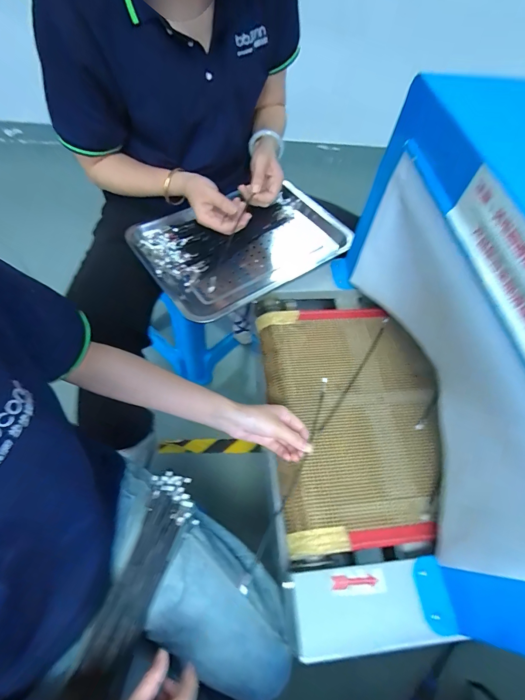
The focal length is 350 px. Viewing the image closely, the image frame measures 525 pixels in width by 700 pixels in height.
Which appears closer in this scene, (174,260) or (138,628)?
(138,628)

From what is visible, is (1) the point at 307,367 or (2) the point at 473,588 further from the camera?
(1) the point at 307,367

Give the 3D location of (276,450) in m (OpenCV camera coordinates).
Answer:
(0.020, 0.141, 0.487)

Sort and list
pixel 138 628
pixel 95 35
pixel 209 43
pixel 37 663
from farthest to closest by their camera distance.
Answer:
pixel 209 43 > pixel 95 35 > pixel 138 628 > pixel 37 663

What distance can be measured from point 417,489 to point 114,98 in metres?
0.798

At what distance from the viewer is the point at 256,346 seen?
4.125ft

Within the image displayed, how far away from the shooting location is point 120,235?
2.572ft

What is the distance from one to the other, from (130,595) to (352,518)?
0.310 meters

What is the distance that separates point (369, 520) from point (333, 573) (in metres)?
0.083

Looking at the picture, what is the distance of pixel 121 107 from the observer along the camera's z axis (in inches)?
24.01

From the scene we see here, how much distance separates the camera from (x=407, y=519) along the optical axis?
476 mm

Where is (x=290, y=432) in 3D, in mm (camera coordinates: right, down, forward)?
(37, 110, 463)

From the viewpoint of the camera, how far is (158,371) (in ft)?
1.528

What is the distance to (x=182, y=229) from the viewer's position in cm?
70.4

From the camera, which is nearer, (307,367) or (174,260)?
(307,367)

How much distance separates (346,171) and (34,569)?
207.2 centimetres

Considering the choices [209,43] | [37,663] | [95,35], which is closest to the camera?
[37,663]

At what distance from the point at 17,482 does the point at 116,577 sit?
0.867ft

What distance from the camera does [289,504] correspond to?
48.3 centimetres

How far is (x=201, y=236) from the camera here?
68.8cm

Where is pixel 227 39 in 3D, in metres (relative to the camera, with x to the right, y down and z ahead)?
(-0.061, -0.544, 0.610)

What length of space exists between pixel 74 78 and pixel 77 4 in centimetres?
9.1

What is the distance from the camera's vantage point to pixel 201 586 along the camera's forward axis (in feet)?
1.547
